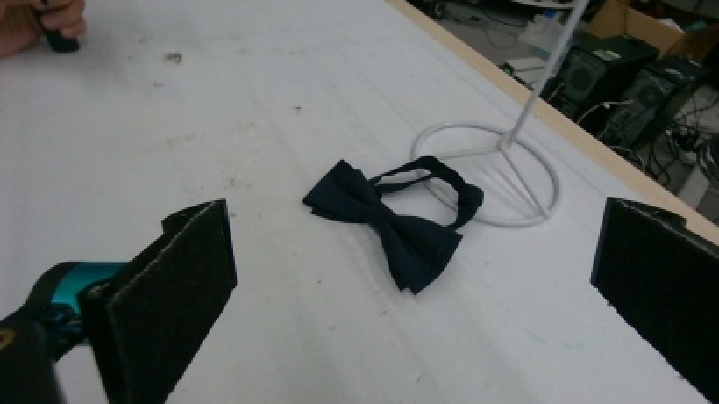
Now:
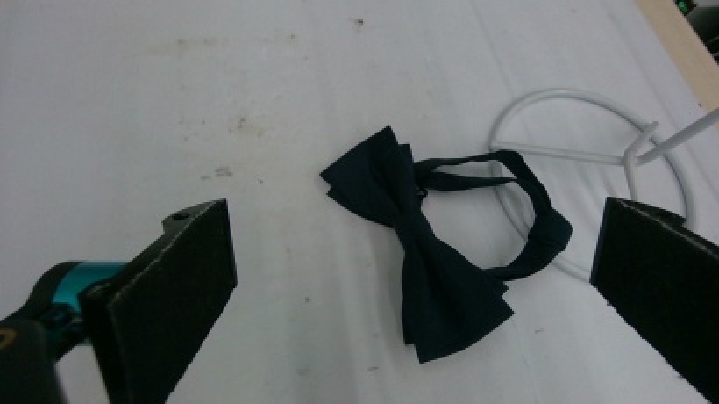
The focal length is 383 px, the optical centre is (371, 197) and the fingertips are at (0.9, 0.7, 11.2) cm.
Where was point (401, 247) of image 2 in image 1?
[375, 232]
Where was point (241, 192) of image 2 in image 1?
[246, 225]
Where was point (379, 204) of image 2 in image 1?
[352, 206]
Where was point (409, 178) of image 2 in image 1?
[367, 184]
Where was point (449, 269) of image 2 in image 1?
[413, 227]
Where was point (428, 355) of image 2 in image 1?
[419, 288]
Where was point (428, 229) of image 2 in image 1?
[390, 211]
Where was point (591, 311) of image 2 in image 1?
[517, 245]
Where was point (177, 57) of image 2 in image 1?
[169, 150]
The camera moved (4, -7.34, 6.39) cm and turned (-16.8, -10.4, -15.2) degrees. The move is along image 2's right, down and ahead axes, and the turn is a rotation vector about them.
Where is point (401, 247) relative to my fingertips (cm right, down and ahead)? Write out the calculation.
In image 1: (375, 232)
Lens distortion: small
Corrected for the turn = (375, 232) rotated by (16.8, 10.4, 15.2) degrees = (451, 129)
Parallax in y = 129 − 247 = -118 px
Pixels from centre = 129 − 197 = -68 px
Depth = (focal length × move down − pixels from centre × move ahead) / parallax = (383 × (-7.34) − (-68) × 6.39) / (-118) = (-2811.22 − (-434.52)) / (-118) = -2376.7 / (-118) = 20.1 cm
Right of the camera = (x − centre x) × depth / focal length = (401 − 371) × 20.1 / 383 = 1.6 cm
Down from the camera = (y − centre y) × depth / focal length = (247 − 197) × 20.1 / 383 = 2.6 cm
Offset = (right, down, depth) − fingertips = (1.6, 2.6, 20.1) − (0.9, 0.7, 11.2) = (0.7, 1.9, 8.9) cm
Between the fingers? no
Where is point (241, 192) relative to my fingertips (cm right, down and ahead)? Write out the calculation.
In image 1: (246, 225)
Lens distortion: small
Corrected for the turn = (246, 225) rotated by (16.8, 10.4, 15.2) degrees = (328, 89)
Parallax in y = 89 − 192 = -103 px
Pixels from centre = 89 − 197 = -108 px
Depth = (focal length × move down − pixels from centre × move ahead) / parallax = (383 × (-7.34) − (-108) × 6.39) / (-103) = (-2811.22 − (-690.12)) / (-103) = -2121.1 / (-103) = 20.6 cm
Right of the camera = (x − centre x) × depth / focal length = (241 − 371) × 20.6 / 383 = -7.0 cm
Down from the camera = (y − centre y) × depth / focal length = (192 − 197) × 20.6 / 383 = -0.3 cm
Offset = (right, down, depth) − fingertips = (-7.0, -0.3, 20.6) − (0.9, 0.7, 11.2) = (-7.9, -1.0, 9.4) cm
Between the fingers? no
